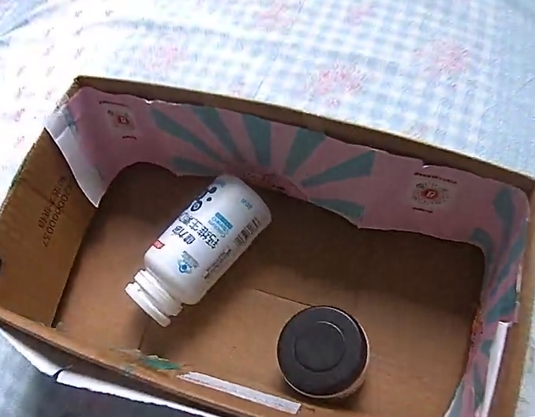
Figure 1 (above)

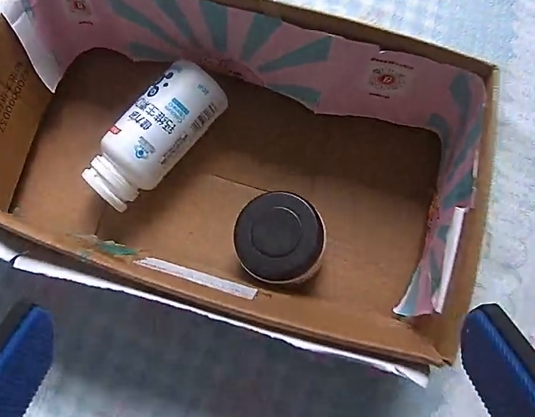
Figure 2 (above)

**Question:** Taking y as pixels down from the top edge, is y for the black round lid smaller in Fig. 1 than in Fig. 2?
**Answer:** No

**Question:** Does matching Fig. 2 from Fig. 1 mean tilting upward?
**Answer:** No

